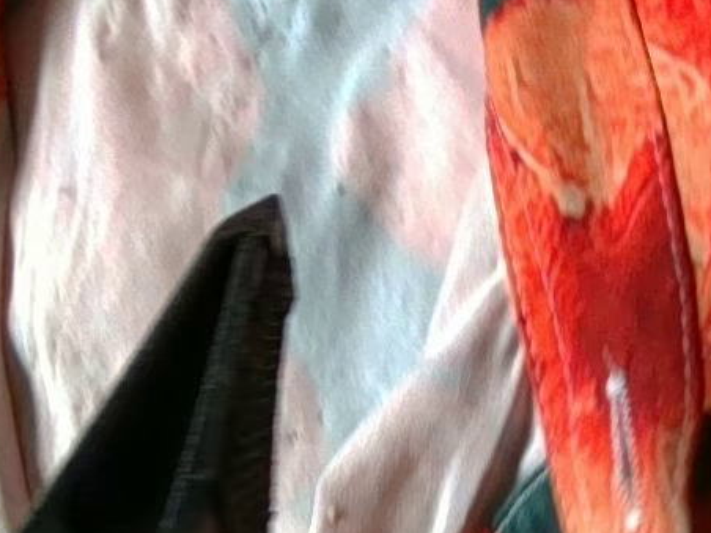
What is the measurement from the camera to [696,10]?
4.07 inches

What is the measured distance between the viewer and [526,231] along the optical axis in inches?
5.04

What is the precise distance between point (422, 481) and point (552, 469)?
0.036 meters

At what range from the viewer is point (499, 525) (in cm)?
14.3

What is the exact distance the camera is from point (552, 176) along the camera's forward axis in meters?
0.123

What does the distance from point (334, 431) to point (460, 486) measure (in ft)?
0.107

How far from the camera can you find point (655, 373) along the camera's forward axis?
108 mm

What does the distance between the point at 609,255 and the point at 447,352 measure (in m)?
0.051

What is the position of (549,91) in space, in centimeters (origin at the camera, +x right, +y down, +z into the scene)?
(2.4, -2.2, 12.4)

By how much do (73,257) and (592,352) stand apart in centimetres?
15.0

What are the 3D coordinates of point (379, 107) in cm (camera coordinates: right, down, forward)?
(0.5, -2.8, 18.3)

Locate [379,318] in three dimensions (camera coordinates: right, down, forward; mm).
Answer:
(4, 9, 178)

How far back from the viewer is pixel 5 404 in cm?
24.0

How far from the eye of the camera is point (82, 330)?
0.753ft

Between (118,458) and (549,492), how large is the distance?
0.069 meters

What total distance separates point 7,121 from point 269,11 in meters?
0.087

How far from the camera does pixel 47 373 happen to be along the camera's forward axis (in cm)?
23.5

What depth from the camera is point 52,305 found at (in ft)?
0.780
